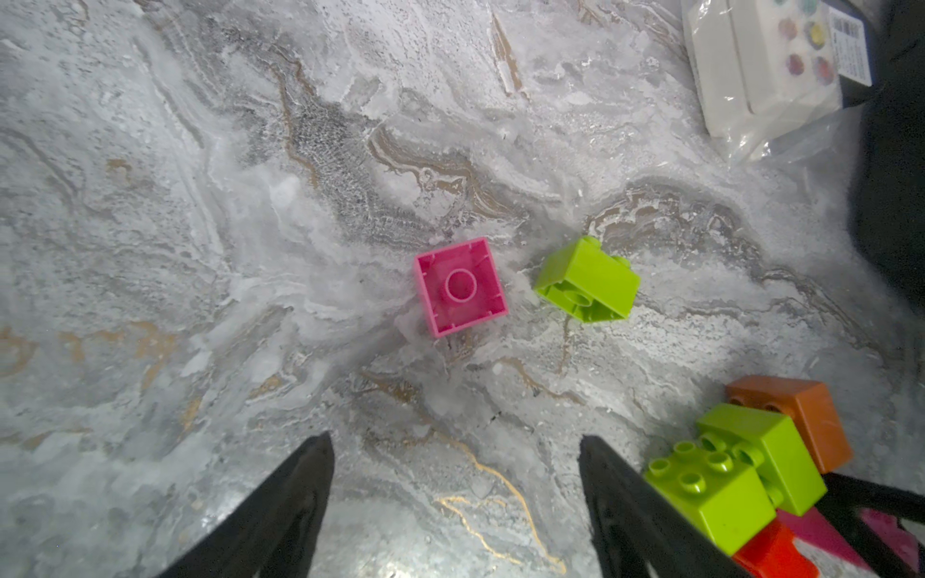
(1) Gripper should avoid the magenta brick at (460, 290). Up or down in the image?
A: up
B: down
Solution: B: down
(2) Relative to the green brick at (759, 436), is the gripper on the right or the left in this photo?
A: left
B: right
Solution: A: left
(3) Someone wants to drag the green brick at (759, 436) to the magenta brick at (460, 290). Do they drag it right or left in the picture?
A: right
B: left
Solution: B: left
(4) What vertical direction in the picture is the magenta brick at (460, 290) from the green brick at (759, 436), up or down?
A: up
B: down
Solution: A: up
